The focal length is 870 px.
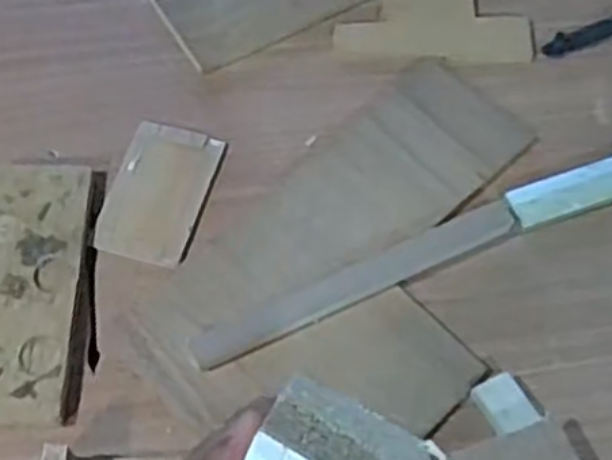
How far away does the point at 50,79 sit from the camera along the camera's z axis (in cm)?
85.4

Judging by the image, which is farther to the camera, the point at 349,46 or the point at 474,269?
the point at 349,46

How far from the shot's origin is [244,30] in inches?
34.79

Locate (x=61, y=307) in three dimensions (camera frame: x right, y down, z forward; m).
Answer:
(-0.207, 0.066, 0.733)

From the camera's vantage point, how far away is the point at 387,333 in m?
0.745

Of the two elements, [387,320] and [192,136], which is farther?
[192,136]

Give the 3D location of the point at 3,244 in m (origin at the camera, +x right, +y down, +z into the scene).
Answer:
(-0.266, 0.013, 0.755)

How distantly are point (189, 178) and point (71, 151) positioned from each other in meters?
0.118

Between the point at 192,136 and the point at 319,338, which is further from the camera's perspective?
the point at 192,136

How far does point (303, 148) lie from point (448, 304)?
19.8 cm

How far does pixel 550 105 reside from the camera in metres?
0.842

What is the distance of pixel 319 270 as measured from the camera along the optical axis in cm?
76.4

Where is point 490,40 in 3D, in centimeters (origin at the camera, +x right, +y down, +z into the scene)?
(18.7, -19.3, 89.1)

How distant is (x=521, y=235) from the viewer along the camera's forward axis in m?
0.790

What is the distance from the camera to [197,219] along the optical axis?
2.578ft

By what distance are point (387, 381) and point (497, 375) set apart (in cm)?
8.9

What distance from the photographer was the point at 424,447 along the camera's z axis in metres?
0.243

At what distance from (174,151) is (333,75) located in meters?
0.177

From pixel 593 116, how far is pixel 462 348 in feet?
0.880

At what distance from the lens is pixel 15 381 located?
2.283 feet

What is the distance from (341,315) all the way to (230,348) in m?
0.099
